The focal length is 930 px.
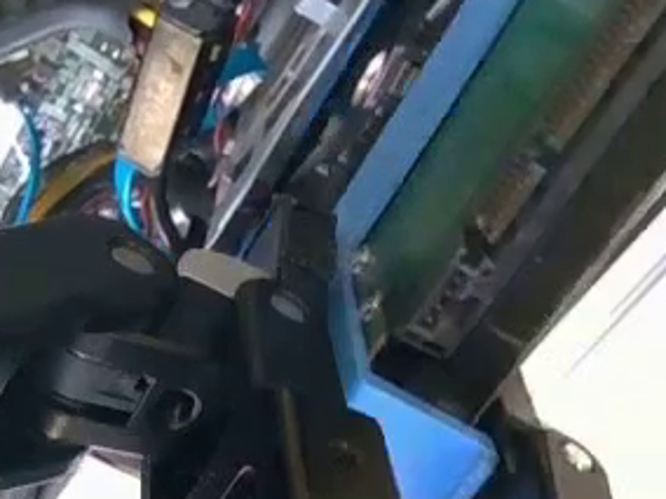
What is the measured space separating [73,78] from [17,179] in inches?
1.73

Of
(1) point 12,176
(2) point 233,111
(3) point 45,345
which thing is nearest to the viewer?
(3) point 45,345

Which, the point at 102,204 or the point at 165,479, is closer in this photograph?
the point at 165,479

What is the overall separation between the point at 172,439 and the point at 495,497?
0.143 ft

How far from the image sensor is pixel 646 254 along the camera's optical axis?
394 mm

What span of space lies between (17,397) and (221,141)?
0.184m

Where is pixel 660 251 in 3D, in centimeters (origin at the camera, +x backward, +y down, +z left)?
(-39.3, 0.1, -13.9)

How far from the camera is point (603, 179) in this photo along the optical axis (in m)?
0.109

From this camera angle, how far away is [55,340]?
9.5 cm

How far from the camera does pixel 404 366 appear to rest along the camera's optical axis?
0.123 m

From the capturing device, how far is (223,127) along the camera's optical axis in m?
0.275

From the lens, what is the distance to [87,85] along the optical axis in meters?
0.335

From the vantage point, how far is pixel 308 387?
10.1 centimetres

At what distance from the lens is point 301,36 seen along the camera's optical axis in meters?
0.242

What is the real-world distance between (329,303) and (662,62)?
53mm

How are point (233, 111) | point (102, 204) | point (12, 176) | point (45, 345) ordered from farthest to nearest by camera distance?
point (12, 176)
point (102, 204)
point (233, 111)
point (45, 345)

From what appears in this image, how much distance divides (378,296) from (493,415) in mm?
24

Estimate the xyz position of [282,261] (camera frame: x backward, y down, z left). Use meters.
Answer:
(-0.131, 0.002, 0.007)

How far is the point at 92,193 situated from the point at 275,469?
0.226 meters

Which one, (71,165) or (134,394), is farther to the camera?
(71,165)

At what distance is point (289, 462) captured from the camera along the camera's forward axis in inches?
3.38

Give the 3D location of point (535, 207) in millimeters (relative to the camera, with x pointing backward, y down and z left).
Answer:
(-112, -5, -24)
